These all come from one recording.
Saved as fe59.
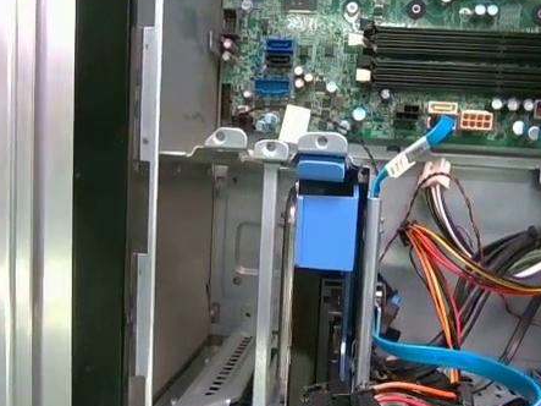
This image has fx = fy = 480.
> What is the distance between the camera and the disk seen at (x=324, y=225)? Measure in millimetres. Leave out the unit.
173
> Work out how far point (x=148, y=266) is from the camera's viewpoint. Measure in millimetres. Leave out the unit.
174
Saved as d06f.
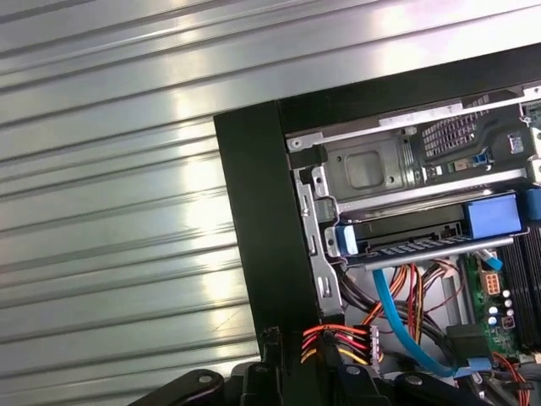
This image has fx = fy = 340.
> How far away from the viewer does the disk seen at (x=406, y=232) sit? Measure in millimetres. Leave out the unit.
193
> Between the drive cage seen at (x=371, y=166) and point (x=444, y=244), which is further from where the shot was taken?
drive cage seen at (x=371, y=166)
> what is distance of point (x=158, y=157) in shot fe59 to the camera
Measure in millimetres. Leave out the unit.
174
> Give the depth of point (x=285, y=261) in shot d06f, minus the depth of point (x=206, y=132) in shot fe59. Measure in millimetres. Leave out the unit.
-129
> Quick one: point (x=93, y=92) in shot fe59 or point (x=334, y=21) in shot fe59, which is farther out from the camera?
point (x=334, y=21) in shot fe59
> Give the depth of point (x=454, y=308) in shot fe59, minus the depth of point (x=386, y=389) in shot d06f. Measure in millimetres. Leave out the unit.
150
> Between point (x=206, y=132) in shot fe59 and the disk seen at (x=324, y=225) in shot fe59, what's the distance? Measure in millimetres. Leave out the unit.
157
